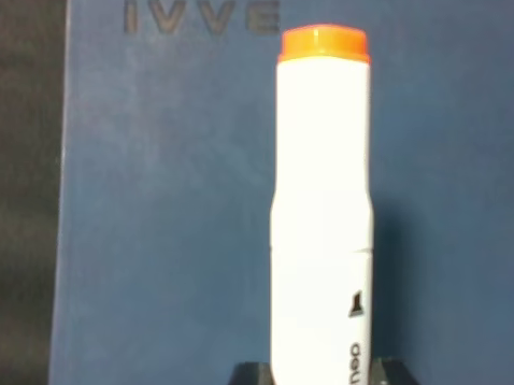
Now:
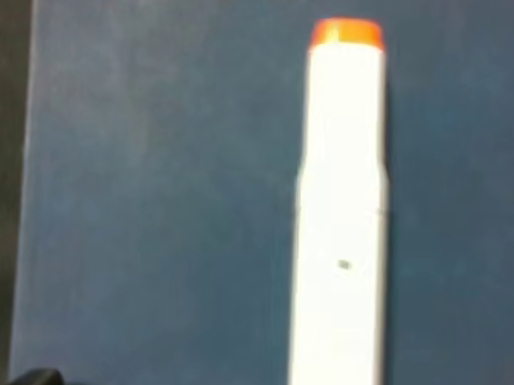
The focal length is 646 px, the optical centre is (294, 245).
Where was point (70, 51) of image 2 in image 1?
[97, 81]
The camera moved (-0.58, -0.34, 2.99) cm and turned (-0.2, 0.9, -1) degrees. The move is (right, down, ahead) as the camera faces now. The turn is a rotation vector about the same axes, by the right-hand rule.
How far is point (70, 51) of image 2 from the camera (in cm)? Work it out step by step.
In image 1: (97, 81)
Lens distortion: small
With the camera's turn undone = (97, 81) rotated by (0.2, -0.9, 1) degrees = (89, 74)
Parallax in y = 74 − 51 = 23 px
Pixels from centre = 74 − 245 = -171 px
Depth = (focal length × move down − pixels from centre × move ahead) ÷ parallax = (646 × (-0.34) − (-171) × 2.99) ÷ 23 = (-219.64 − (-511.29)) ÷ 23 = 291.65 ÷ 23 = 12.7 cm
